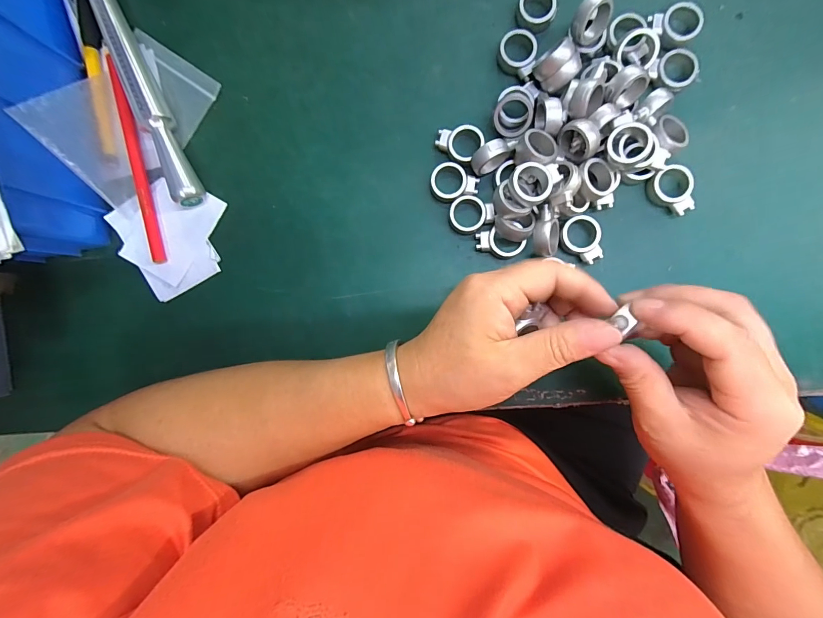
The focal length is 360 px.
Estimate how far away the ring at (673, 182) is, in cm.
24.4
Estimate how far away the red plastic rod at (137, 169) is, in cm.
26.5
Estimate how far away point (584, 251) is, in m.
0.245
